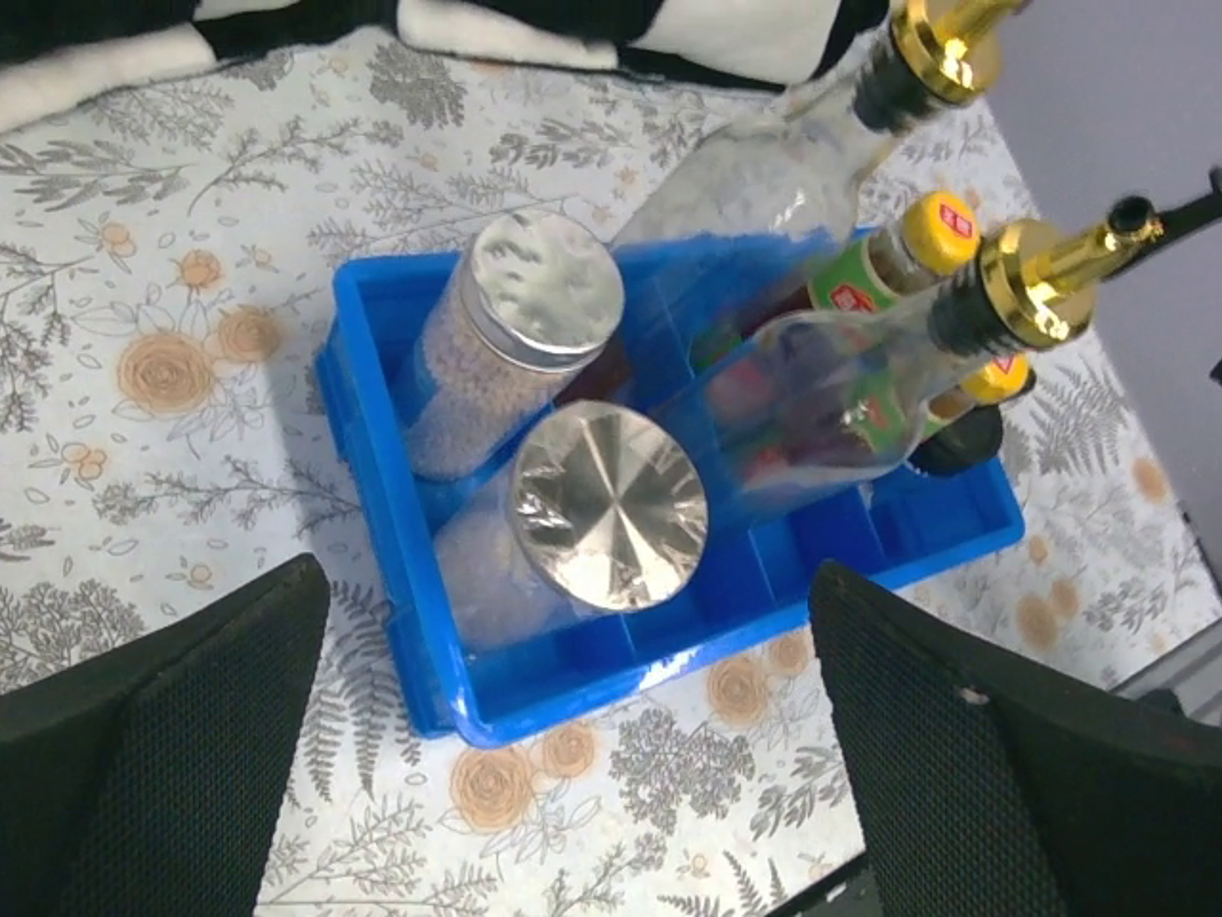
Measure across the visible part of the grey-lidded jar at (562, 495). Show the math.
Actual size ≈ 6.2 cm
Endpoints: (542, 421), (595, 615)
Apparent size = √((595 - 542)² + (615 - 421)²) = 201 px
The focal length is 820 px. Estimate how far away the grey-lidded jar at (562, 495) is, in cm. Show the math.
Depth = focal length · actual size / apparent size = 820 · 6.2 / 201 = 25.3 cm
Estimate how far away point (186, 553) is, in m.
0.349
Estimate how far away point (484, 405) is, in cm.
31.6
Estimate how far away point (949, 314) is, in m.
0.224
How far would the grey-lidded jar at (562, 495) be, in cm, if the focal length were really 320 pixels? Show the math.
Depth = focal length · actual size / apparent size = 320 · 6.2 / 201 = 9.9 cm
